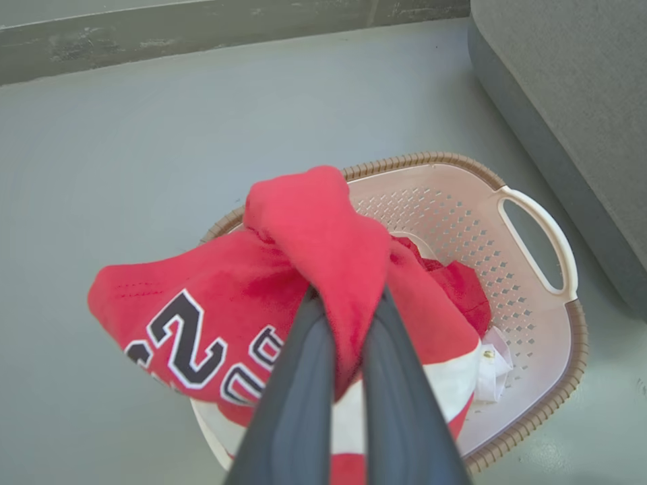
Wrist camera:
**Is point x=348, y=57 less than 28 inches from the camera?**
Yes.

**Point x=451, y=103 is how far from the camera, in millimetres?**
Approx. 509 millimetres.

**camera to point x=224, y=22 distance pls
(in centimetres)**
Approx. 44.8 centimetres.

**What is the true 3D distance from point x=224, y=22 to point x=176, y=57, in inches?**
Approx. 3.3 inches.

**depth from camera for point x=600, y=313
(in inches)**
Approx. 16.7 inches.

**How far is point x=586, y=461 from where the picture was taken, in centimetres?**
Approx. 36.0 centimetres.

